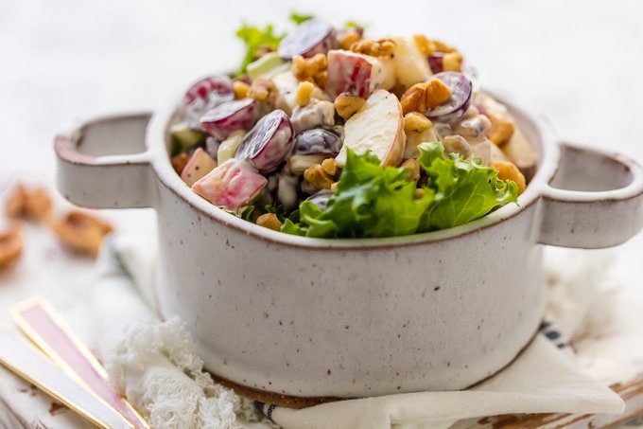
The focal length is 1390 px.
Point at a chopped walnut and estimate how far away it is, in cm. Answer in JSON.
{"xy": [81, 232], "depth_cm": 58.9}
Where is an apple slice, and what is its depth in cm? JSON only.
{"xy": [376, 130], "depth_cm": 44.1}
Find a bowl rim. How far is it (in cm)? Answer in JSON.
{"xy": [279, 238], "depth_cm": 42.3}
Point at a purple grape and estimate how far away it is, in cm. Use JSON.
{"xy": [268, 141], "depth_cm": 44.3}
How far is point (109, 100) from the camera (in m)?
0.771
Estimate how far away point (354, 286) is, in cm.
42.7
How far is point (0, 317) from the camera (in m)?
0.526
